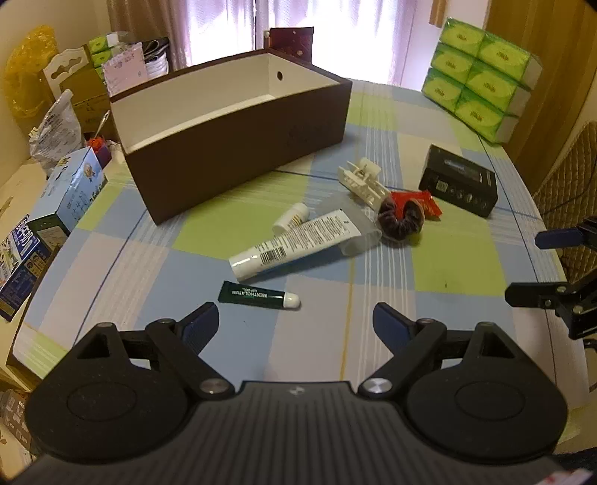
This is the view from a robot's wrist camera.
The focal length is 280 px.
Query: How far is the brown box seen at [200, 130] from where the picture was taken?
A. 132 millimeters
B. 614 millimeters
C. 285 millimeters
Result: C.
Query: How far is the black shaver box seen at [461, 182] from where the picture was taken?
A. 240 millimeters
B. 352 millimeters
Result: B.
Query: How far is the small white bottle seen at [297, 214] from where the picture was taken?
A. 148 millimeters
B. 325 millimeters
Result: B.
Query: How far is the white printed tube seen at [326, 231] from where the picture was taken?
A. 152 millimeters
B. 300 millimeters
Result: B.
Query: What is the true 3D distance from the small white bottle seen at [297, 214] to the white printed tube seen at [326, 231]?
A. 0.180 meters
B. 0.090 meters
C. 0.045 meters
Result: C.
